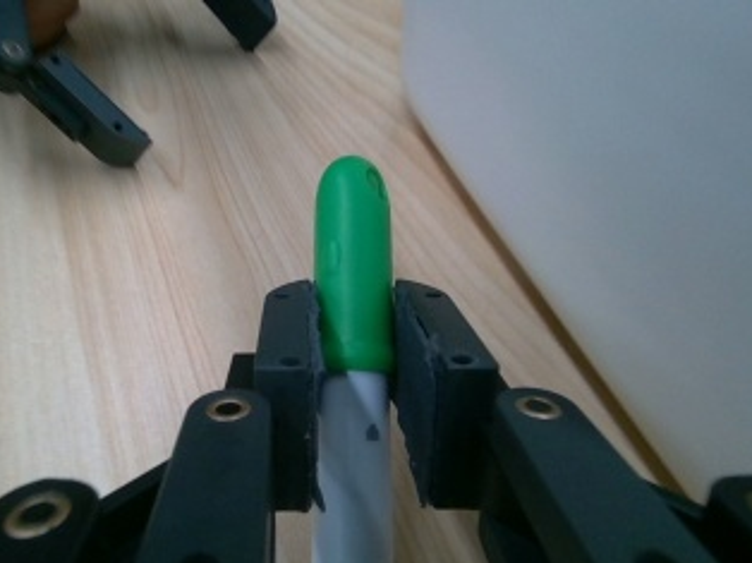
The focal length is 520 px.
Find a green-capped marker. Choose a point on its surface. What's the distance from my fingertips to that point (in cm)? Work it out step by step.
Where the fingertips would meet: at (351, 318), depth ≈ 11.2 cm
Green-capped marker: at (350, 209), depth ≈ 11.7 cm
Ahead = object depth − fingertip depth = 11.7 − 11.2 = 0.5 cm
Right of the fingertips ≈ 0.0 cm
Down from the fingertips ≈ -2.4 cm
Total distance = √(ahead² + right² + down²) = √(0.5² + 0.0² + (-2.4)²) = 2.5 cm
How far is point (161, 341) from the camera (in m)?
0.150
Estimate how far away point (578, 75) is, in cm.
10.4
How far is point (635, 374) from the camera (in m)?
0.115
